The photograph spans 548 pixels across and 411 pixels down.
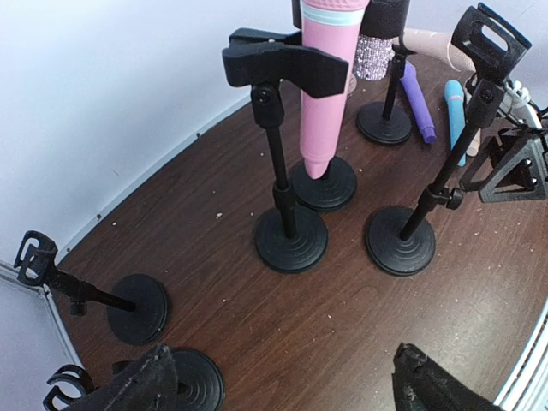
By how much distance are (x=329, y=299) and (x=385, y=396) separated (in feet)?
0.529

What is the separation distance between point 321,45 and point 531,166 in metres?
0.239

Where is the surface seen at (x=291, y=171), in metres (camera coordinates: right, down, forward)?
(0.017, -0.073, 0.493)

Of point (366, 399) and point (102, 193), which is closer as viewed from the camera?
point (366, 399)

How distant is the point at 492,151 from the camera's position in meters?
0.273

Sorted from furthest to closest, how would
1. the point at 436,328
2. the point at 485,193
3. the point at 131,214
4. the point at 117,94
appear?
the point at 131,214 → the point at 117,94 → the point at 436,328 → the point at 485,193

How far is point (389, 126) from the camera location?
0.504 meters

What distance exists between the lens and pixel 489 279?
1.214 feet

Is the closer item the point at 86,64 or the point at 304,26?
the point at 304,26

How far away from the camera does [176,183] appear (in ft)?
1.678

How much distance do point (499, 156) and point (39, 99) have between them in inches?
24.53

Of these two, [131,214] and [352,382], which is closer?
[352,382]

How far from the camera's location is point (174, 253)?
446 millimetres

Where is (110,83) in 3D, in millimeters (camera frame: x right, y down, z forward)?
(-278, -213, 382)

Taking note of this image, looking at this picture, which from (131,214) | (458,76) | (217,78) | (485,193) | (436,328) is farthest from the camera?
(458,76)

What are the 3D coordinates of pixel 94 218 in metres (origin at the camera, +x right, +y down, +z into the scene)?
(-0.385, 0.009, 0.510)

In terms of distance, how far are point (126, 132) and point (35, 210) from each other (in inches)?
9.00

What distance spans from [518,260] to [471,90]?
0.317 m

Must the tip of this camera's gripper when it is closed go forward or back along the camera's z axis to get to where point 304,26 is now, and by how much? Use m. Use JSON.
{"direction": "forward", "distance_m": 0.047}

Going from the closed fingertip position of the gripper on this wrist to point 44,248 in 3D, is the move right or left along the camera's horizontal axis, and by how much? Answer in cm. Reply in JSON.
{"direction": "left", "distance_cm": 23.4}

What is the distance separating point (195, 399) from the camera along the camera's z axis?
32.3 cm

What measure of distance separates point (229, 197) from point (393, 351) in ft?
1.155

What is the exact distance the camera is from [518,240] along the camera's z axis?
0.390m

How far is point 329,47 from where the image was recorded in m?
0.144

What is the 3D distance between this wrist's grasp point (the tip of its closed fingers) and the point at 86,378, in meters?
0.200

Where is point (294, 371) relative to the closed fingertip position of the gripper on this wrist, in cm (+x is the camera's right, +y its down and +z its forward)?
(1.6, 15.8, 25.6)

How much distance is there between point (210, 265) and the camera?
0.431m
